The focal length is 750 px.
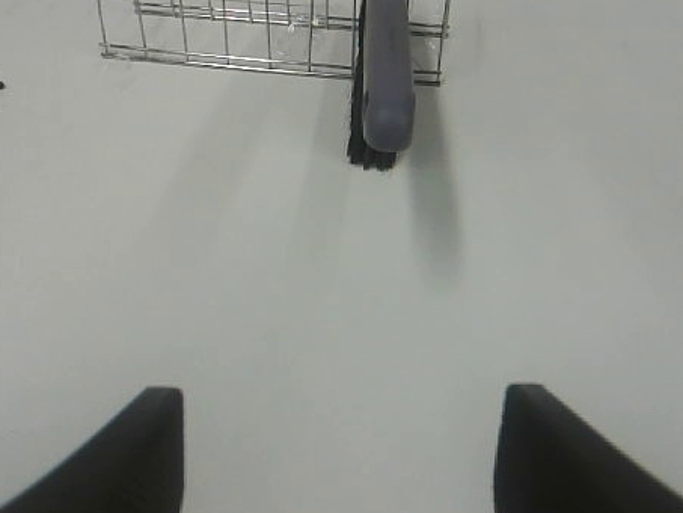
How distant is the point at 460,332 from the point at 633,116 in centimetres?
27.3

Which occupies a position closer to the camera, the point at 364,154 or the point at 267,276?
the point at 267,276

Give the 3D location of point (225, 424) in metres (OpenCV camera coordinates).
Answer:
(-0.062, 0.090, 0.406)

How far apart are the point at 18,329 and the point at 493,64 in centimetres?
44.0

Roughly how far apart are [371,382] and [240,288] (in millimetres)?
105

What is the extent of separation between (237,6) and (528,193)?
0.354 metres

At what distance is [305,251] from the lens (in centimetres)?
49.5

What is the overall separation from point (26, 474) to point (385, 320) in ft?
0.691

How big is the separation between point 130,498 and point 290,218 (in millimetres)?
438

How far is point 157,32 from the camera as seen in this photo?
2.247 ft

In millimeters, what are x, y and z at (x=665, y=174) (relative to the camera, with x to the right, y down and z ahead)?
(237, -60, 555)

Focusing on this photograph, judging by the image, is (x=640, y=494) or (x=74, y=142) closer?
(x=640, y=494)

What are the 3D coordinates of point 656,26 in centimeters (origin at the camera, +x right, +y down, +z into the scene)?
(29.2, -21.3, 70.2)

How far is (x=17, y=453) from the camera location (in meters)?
0.392

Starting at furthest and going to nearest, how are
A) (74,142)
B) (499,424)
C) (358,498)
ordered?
(74,142) → (358,498) → (499,424)

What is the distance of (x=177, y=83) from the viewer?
2.067ft

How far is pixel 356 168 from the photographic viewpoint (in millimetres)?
556

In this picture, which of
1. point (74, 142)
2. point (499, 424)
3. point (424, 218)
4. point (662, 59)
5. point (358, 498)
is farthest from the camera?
point (662, 59)

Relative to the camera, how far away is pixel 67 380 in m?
0.423

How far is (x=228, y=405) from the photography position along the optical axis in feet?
1.357

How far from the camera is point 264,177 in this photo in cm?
54.7

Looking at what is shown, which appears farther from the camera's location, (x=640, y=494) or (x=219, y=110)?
(x=219, y=110)

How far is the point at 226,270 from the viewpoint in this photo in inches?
18.98
